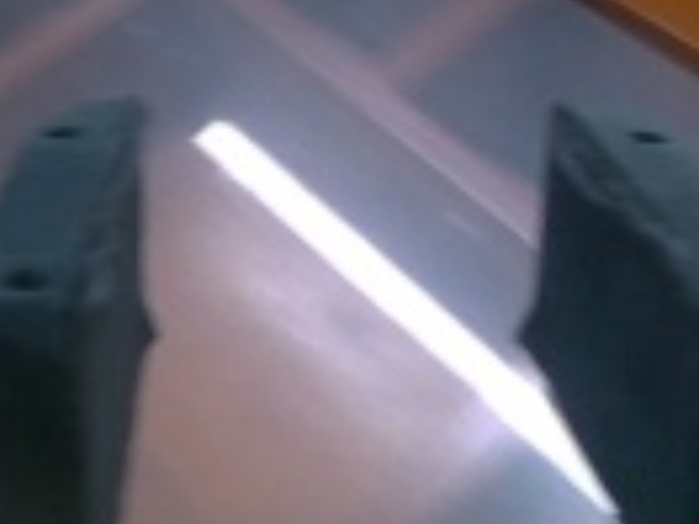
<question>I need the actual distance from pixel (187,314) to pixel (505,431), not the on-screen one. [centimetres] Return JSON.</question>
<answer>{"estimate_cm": 6.2}</answer>
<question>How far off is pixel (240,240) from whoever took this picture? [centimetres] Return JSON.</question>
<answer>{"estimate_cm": 22.5}</answer>
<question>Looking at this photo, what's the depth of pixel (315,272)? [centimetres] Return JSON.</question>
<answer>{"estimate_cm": 22.0}</answer>
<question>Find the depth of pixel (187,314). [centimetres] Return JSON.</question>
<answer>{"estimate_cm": 21.9}</answer>
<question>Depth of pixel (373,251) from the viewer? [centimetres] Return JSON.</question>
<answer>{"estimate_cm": 22.0}</answer>
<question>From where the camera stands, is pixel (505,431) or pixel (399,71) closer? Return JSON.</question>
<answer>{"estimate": "pixel (505,431)"}</answer>
